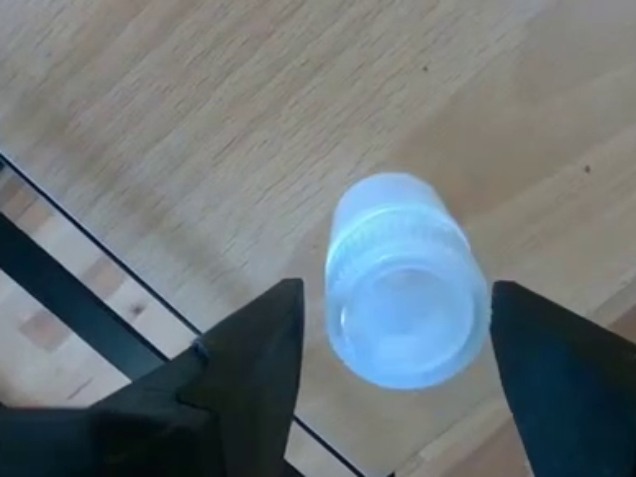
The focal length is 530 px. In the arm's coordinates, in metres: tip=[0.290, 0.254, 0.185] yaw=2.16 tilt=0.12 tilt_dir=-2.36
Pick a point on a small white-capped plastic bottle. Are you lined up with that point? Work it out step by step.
Small white-capped plastic bottle: pixel (408, 292)
Spot straight below the gripper: (408, 307)
Offset right in the picture ≈ -0.001 m
Offset up in the picture ≈ 0.006 m
Picture right, in the arm's axes = (cos(yaw), sin(yaw)) = (cos(2.16), sin(2.16)) = (-0.556, 0.831)
Picture up, in the arm's axes = (-sin(yaw), cos(yaw)) = (-0.831, -0.556)
Move = offset right * picture right + offset up * picture up = -0.001 * (-0.556, 0.831) + 0.006 * (-0.831, -0.556) = (-0.004, -0.004) m
New position = tip + move = (0.290, 0.254) + (-0.004, -0.004) = (0.286, 0.250) m
Length of the move = sqrt((-0.004)^2 + (-0.004)^2) = 0.006 m
Lined up (within 0.02 m)? 0.006 < 0.02, so yes
